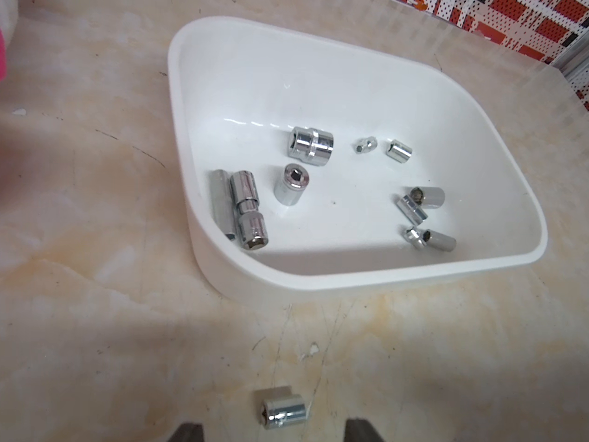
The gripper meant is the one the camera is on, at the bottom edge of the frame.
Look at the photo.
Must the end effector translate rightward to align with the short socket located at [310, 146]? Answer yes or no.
yes
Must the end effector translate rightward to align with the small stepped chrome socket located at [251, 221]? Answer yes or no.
no
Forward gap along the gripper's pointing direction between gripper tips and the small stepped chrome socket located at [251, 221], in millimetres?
120
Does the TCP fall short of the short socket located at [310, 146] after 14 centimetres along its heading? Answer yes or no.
yes
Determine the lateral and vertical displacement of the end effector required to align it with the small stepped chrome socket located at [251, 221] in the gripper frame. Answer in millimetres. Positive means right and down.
(-13, -20)
